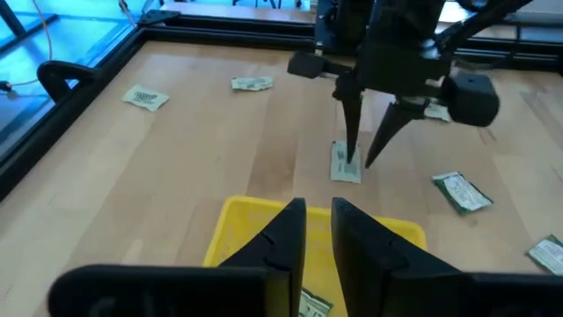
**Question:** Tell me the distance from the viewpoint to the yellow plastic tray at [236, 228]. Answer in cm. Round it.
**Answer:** 23 cm.

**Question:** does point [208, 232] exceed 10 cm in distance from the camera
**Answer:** Yes.

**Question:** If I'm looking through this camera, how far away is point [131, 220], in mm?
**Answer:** 273 mm.

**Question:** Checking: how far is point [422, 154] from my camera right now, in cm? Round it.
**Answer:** 34 cm.

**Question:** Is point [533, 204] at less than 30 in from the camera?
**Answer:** Yes.

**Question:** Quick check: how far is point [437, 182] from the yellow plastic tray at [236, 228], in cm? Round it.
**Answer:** 23 cm.

